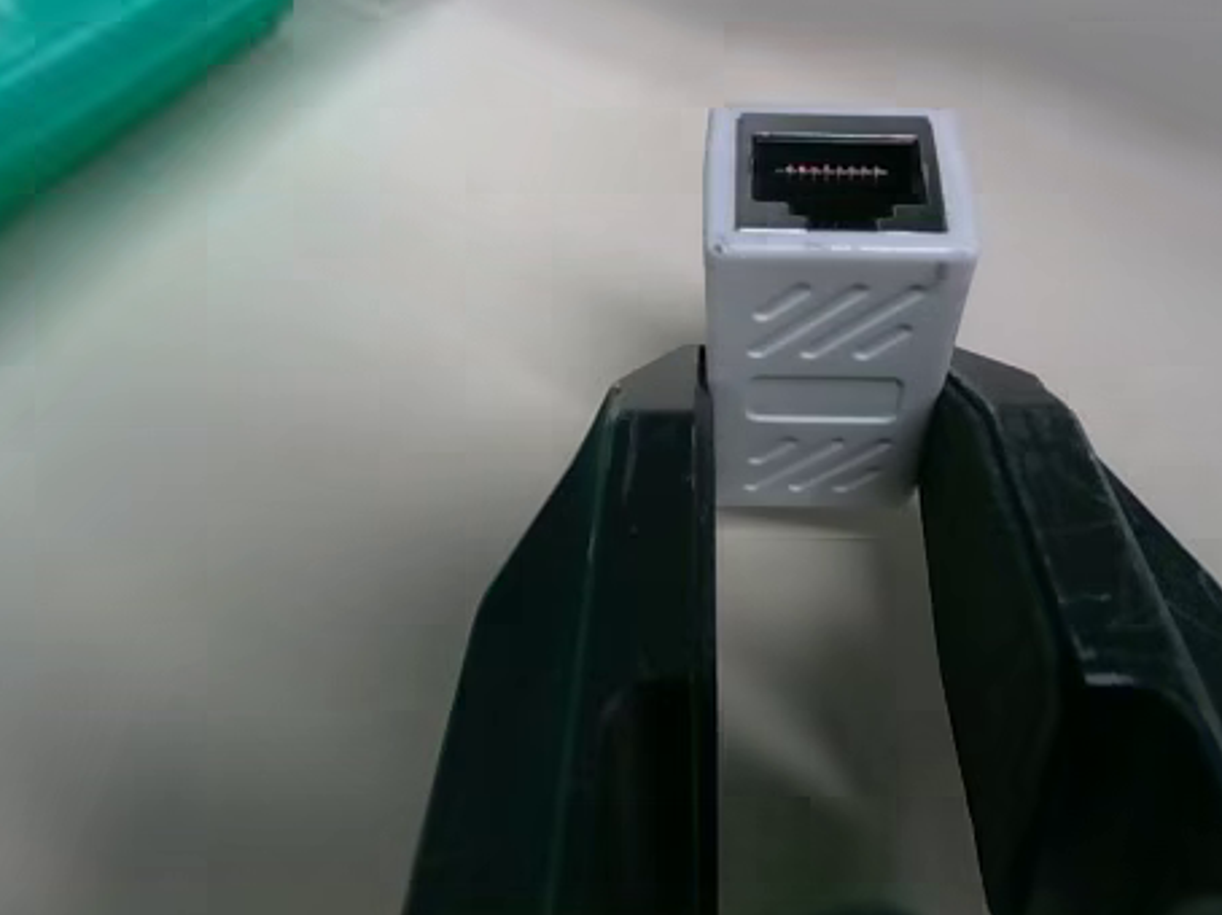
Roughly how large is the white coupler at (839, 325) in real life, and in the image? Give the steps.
True size ~ 3.6 cm
Edges: (839, 111), (839, 509)
Size in pixels = 509 - 111 = 398 px
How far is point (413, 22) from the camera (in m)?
0.172
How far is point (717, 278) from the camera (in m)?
0.082
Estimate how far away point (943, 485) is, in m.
0.087
